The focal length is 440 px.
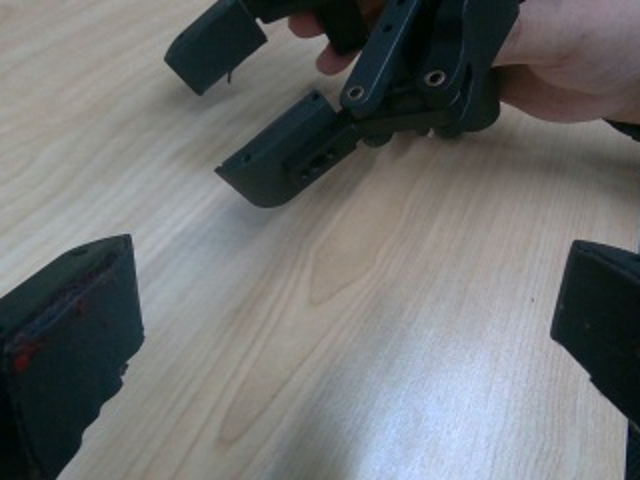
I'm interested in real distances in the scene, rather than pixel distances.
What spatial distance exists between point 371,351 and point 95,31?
8.85 inches

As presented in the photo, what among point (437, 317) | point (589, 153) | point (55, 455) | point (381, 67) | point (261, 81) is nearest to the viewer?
point (55, 455)

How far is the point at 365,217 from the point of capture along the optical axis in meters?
0.20

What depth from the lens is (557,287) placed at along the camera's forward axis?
0.20 m

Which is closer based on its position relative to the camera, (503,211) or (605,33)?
(605,33)

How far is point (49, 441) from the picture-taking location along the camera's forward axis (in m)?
0.06

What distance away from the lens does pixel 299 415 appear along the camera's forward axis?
14.3 centimetres

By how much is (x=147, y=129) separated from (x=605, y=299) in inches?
7.55

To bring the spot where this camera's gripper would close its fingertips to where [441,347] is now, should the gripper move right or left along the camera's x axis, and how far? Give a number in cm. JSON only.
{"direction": "right", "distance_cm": 4.1}

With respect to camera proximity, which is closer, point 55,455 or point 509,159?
point 55,455

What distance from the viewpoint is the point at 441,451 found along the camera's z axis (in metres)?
0.15

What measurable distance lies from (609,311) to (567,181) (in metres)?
0.20

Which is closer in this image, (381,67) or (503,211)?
(381,67)

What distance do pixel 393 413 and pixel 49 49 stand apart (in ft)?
0.78

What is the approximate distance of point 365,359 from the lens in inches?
6.32

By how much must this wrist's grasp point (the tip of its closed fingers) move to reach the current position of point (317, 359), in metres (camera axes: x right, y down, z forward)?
(-0.007, 0.035, 0.042)

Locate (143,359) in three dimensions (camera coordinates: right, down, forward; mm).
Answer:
(-59, 40, 142)

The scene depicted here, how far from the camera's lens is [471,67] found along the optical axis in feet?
0.43

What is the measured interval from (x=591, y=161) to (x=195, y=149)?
0.23 m

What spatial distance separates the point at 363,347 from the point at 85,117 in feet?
0.53

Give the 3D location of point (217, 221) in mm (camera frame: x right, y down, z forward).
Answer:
(-43, -8, 181)

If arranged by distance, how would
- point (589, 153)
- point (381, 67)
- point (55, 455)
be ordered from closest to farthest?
point (55, 455), point (381, 67), point (589, 153)

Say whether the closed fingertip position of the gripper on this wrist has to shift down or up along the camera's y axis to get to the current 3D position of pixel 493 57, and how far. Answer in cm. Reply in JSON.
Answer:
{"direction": "up", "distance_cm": 6.8}

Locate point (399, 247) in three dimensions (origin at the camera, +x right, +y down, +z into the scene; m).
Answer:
(0.035, 0.003, 0.195)

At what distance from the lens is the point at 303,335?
160 millimetres

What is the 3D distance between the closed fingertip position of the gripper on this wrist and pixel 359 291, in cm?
6.5

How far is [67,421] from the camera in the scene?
6.3cm
